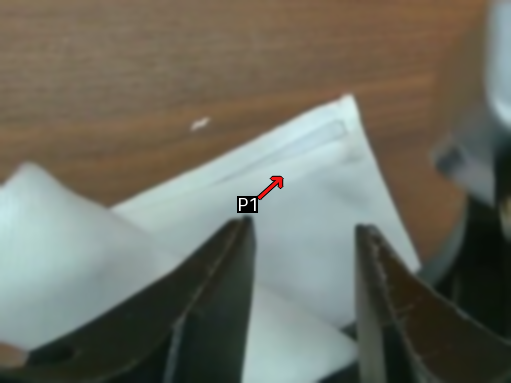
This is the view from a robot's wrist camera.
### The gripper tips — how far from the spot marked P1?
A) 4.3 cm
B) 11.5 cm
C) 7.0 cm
B)

